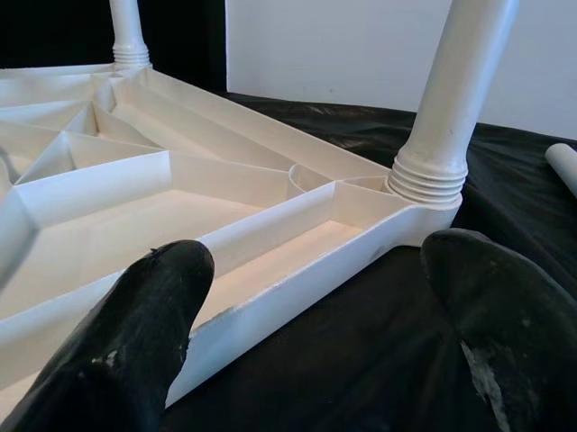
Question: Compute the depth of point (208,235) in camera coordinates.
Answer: About 16.5 centimetres

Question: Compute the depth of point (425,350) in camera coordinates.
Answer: About 15.5 centimetres

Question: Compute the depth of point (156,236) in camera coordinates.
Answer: About 20.8 centimetres

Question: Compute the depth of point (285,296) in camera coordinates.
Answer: About 14.8 centimetres

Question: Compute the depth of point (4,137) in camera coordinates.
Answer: About 27.3 centimetres

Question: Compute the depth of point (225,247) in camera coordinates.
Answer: About 17.4 centimetres

